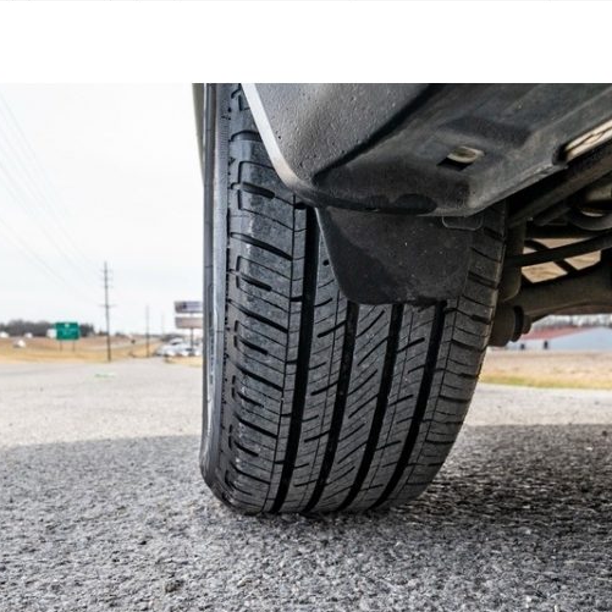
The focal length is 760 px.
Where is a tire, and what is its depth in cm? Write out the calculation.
Location: (319, 349)
Edges: (209, 89), (392, 503)
Size in the image = √((392 − 209)² + (503 − 89)²) = 453 px
True size ≈ 38.0 cm
Depth = focal length × true size / size in the image = 760 × 38.0 / 453 = 63.8 cm
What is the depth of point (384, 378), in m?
0.644
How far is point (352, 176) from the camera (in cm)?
42.6
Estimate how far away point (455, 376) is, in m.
0.665
